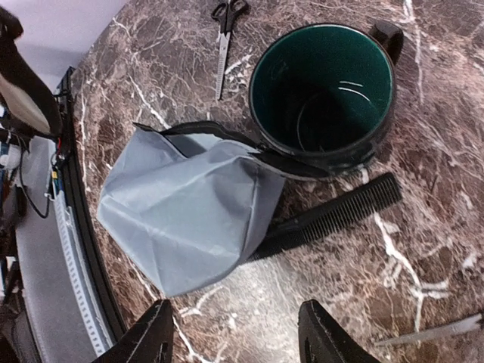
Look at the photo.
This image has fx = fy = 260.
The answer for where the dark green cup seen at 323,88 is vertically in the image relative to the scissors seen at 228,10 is down.
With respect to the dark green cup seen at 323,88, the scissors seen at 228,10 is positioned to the left in the frame.
